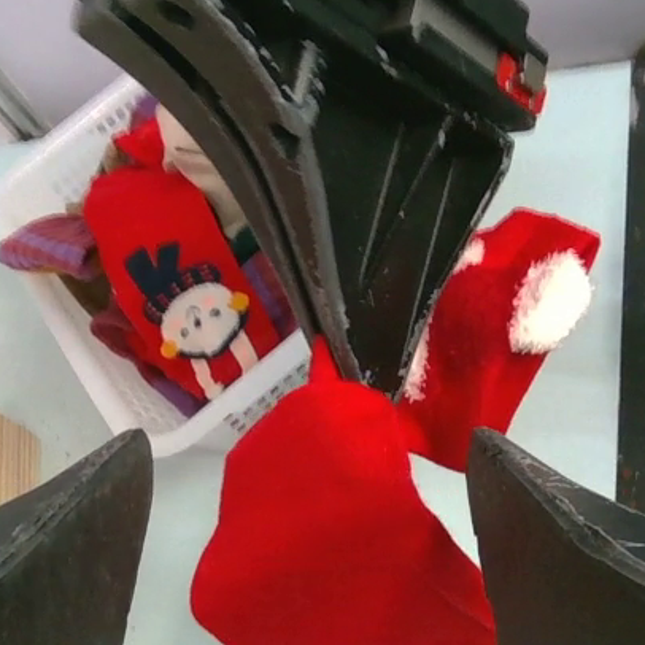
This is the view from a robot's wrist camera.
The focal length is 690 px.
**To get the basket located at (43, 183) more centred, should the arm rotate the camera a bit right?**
no

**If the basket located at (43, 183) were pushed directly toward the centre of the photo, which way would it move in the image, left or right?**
right

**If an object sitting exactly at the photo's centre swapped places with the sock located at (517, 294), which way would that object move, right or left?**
right

